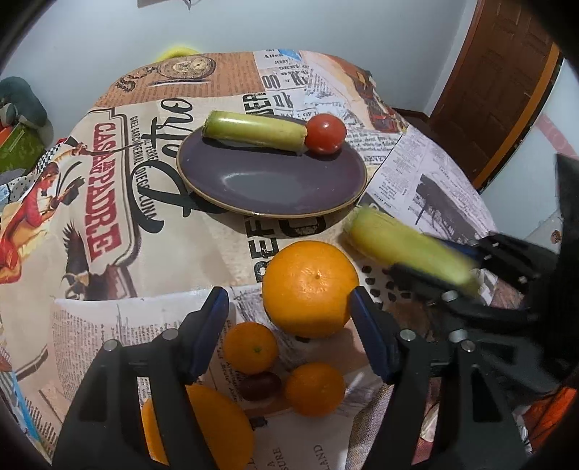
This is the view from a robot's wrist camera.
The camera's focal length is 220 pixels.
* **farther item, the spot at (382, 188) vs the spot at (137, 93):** spot at (137, 93)
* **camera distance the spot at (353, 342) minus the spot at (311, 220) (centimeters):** -5.1
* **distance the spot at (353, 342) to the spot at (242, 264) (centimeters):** 10.1
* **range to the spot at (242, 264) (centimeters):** 16.3
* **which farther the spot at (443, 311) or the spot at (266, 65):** spot at (266, 65)
